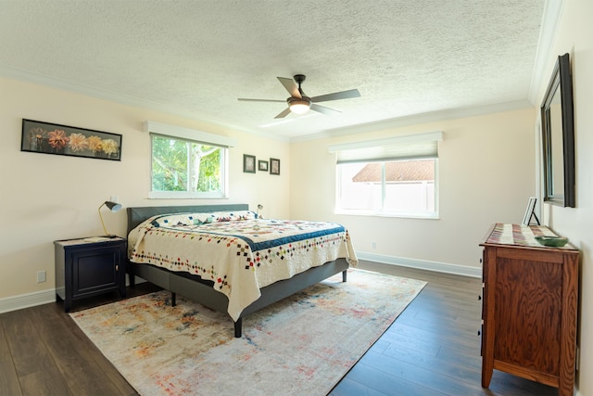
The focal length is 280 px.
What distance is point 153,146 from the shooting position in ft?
13.4

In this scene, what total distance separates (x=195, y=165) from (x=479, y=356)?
427 cm

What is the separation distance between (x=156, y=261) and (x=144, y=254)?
0.98ft

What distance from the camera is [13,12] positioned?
202cm

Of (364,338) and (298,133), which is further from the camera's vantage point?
(298,133)

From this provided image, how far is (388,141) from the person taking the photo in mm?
4887

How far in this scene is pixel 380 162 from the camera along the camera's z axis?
514 centimetres

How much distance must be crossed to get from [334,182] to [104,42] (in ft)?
13.7

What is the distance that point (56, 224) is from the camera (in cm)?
320

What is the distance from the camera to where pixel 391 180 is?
198 inches

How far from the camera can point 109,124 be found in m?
3.62

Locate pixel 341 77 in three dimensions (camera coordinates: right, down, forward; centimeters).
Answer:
(49, -132, 310)

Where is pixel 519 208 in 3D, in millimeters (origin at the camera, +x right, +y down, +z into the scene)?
(3055, 140, 3883)

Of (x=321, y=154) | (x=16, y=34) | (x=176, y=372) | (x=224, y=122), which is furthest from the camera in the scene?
(x=321, y=154)

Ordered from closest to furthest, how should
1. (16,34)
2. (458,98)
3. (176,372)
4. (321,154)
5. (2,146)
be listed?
(176,372), (16,34), (2,146), (458,98), (321,154)

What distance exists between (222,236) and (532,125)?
4.22 m

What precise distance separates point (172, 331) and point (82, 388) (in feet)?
2.52

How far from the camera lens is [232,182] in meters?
5.09

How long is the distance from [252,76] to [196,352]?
2.66 metres

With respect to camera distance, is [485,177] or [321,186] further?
[321,186]

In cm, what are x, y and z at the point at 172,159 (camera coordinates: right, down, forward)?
(-189, -58, 432)

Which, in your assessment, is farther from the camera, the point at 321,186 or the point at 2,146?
the point at 321,186

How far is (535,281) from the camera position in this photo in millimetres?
1636
